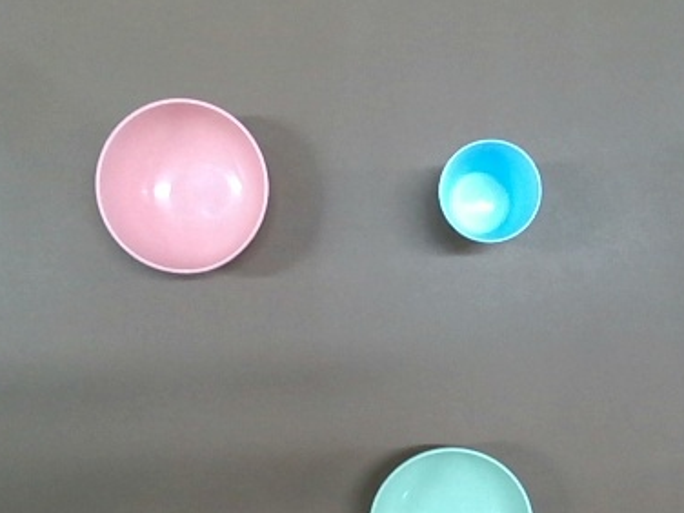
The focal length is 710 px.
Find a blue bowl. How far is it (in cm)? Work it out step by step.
Position in the image: (492, 182)
Edge pixels: (439, 191), (541, 191)
Size in the image = 541 - 439 = 102 px
Real size: about 8.1 cm
Distance from the camera = focal length * real size / size in the image = 710 * 8.1 / 102 = 56.4 cm
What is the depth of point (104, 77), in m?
0.588
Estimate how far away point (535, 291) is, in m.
0.610
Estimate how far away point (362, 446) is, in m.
0.619
